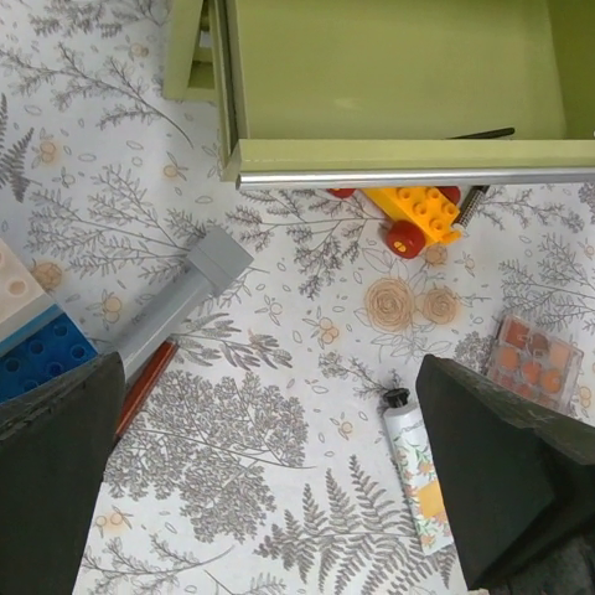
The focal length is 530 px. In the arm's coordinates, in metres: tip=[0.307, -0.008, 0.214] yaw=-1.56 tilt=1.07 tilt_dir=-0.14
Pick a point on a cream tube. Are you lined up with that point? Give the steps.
Cream tube: pixel (404, 424)
Spot straight below the gripper: (191, 385)
Gap right in the image ≈ 0.138 m
Gap up in the image ≈ -0.024 m
Image right, in the arm's axes = (cos(yaw), sin(yaw)) = (cos(-1.56), sin(-1.56)) = (0.011, -1.000)
Image up, in the arm's axes = (-sin(yaw), cos(yaw)) = (1.000, 0.011)
Move = gap right × image right + gap up × image up = 0.138 × (0.011, -1.000) + (-0.024) × (1.000, 0.011) = (-0.022, -0.138) m
New position = tip + move = (0.307, -0.008) + (-0.022, -0.138) = (0.285, -0.146) m
Length of the move = √((-0.022)² + (-0.138)²) = 0.140 m
Lined up (within 0.02 m)? 0.140 ≥ 0.02, so no
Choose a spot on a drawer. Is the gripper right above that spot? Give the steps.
Drawer: pixel (357, 79)
Spot straight below the gripper: (191, 385)
Gap right in the image ≈ 0.082 m
Gap up in the image ≈ 0.176 m
Image right, in the arm's axes = (cos(yaw), sin(yaw)) = (cos(-1.56), sin(-1.56)) = (0.011, -1.000)
Image up, in the arm's axes = (-sin(yaw), cos(yaw)) = (1.000, 0.011)
Move = gap right × image right + gap up × image up = 0.082 × (0.011, -1.000) + 0.176 × (1.000, 0.011) = (0.177, -0.080) m
New position = tip + move = (0.307, -0.008) + (0.177, -0.080) = (0.484, -0.088) m
Length of the move = √(0.177² + (-0.080)²) = 0.194 m
Lined up (within 0.02 m)? 0.194 ≥ 0.02, so no
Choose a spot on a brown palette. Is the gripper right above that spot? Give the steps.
Brown palette: pixel (536, 362)
Spot straight below the gripper: (191, 385)
Gap right in the image ≈ 0.258 m
Gap up in the image ≈ 0.019 m
Image right, in the arm's axes = (cos(yaw), sin(yaw)) = (cos(-1.56), sin(-1.56)) = (0.011, -1.000)
Image up, in the arm's axes = (-sin(yaw), cos(yaw)) = (1.000, 0.011)
Move = gap right × image right + gap up × image up = 0.258 × (0.011, -1.000) + 0.019 × (1.000, 0.011) = (0.022, -0.258) m
New position = tip + move = (0.307, -0.008) + (0.022, -0.258) = (0.329, -0.266) m
Length of the move = √(0.022² + (-0.258)²) = 0.259 m
Lined up (within 0.02 m)? 0.259 ≥ 0.02, so no
